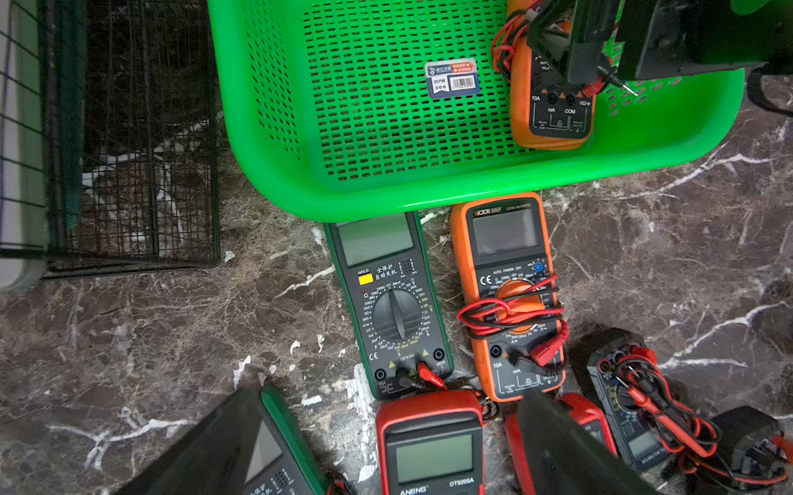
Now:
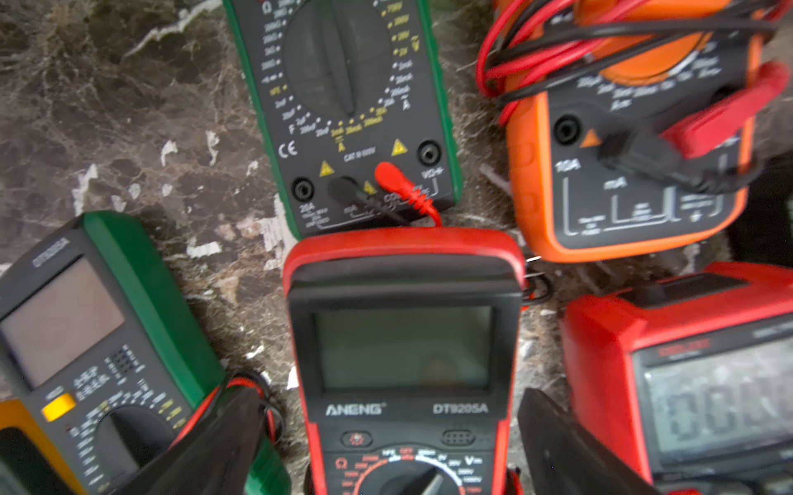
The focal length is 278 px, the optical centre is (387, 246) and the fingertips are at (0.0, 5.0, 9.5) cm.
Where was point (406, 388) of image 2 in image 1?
[437, 476]
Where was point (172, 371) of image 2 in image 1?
[309, 482]
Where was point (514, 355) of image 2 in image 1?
[482, 454]
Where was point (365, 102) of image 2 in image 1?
[410, 334]
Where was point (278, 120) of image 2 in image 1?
[369, 342]
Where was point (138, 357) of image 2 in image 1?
[290, 475]
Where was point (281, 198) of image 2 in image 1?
[367, 377]
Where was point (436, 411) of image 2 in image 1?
[451, 485]
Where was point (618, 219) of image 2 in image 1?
[520, 385]
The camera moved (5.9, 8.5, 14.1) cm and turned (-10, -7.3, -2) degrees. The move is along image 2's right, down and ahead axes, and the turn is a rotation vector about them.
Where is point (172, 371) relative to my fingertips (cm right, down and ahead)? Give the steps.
Match in image 1: (309, 482)
Lens distortion: small
Corrected for the turn = (309, 482) rotated by (10, 7.3, 2) degrees = (347, 402)
Disparity in x = 347 - 172 = 175 px
Pixels from centre = 347 - 387 = -40 px
Depth = (focal length * move right - pixels from centre * move ahead) / disparity = (278 * 5.9 - (-40) * 14.1) / 175 = (1640.2 - (-564)) / 175 = 2204.2 / 175 = 12.6 cm
Right of the camera: about -9.8 cm
Down from the camera: about 5.3 cm
From the fingertips = (right, down, depth) - fingertips = (-9.8, 5.3, 12.6) - (0.0, 5.0, 9.5) = (-9.8, 0.3, 3.1) cm
Between the fingers? no
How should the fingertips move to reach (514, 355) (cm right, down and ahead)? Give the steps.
Match in image 1: (482, 454)
Lens distortion: small, but non-square pixels can throw off triangulation
Depth: about 9.6 cm
Right of the camera: about 4.4 cm
Down from the camera: about 3.5 cm
From the fingertips = (right, down, depth) - fingertips = (4.4, 3.5, 9.6) - (0.0, 5.0, 9.5) = (4.4, -1.5, 0.1) cm
Between the fingers? maybe
